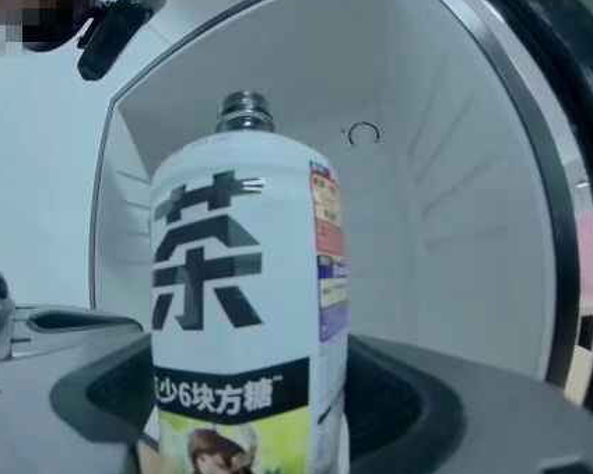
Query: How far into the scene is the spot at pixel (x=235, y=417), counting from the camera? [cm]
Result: 4.3 cm.
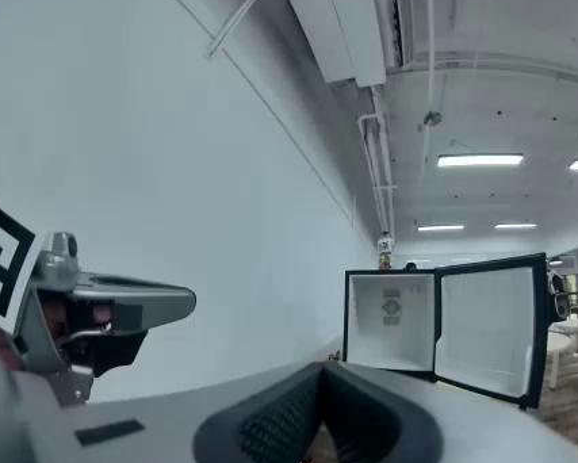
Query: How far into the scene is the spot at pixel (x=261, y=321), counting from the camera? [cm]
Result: 96.9 cm.
